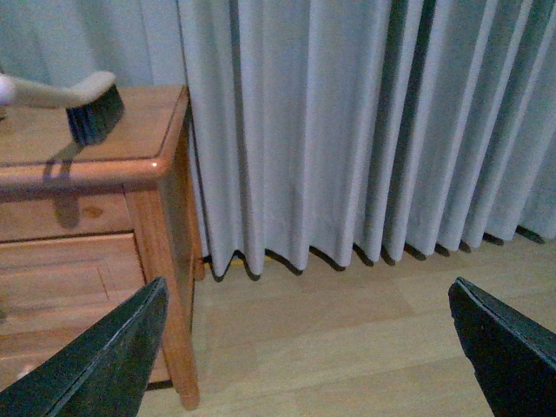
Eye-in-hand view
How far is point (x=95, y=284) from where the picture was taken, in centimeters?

46.5

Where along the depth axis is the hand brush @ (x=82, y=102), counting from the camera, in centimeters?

40.9

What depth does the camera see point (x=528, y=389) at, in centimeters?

7.3

